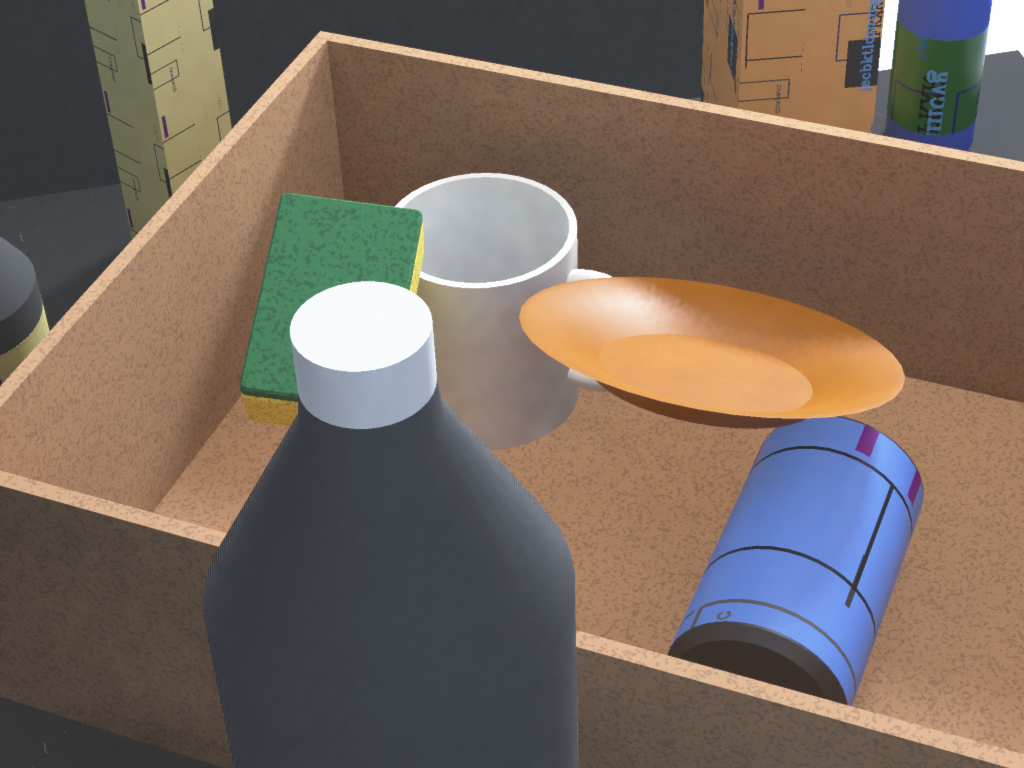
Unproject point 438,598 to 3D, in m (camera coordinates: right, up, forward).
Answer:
(-0.016, -0.047, 0.431)

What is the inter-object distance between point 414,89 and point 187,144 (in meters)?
0.115

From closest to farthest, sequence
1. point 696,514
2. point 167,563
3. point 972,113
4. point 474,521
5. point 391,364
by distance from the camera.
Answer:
point 391,364, point 474,521, point 167,563, point 696,514, point 972,113

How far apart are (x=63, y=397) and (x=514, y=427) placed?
0.196 metres

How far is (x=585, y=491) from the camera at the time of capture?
2.689 ft

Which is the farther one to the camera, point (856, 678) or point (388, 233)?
point (388, 233)

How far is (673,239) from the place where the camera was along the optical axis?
2.851ft

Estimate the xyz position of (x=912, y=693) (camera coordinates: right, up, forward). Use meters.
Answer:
(0.148, -0.114, 0.732)

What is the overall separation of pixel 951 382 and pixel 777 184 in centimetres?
11.9

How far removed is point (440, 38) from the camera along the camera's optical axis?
1.350 m

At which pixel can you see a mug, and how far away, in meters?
(485,316), 0.793 meters

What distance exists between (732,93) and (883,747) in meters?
0.431

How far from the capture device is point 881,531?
721mm

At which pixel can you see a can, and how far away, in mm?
(807, 560), 695 mm

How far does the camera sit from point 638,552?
0.792 metres

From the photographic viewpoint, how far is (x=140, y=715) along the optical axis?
0.720 meters

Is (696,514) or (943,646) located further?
(696,514)

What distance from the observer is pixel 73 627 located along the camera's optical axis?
0.701 meters

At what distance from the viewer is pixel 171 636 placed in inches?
26.79
